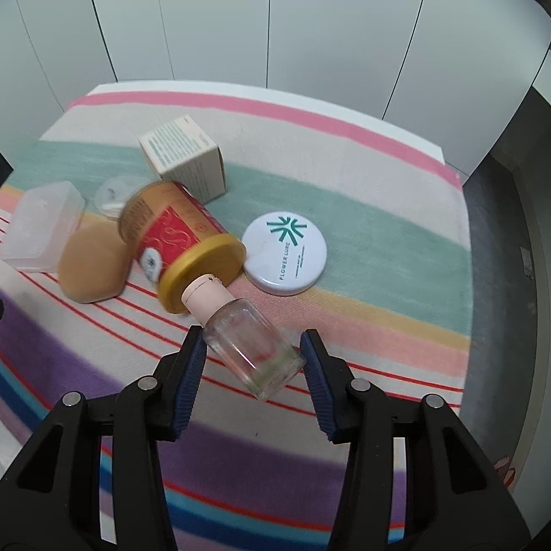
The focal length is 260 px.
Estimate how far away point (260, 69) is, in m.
0.793
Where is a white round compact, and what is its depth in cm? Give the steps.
Pixel: (284, 258)
Opposite edges: (281, 211), (289, 296)
Apparent size = √((289 - 281)² + (296 - 211)²) = 85 px
True size ≈ 5.7 cm
Depth = focal length × true size / apparent size = 260 × 5.7 / 85 = 17.4 cm
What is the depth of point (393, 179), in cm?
21.0
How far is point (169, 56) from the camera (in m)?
0.839
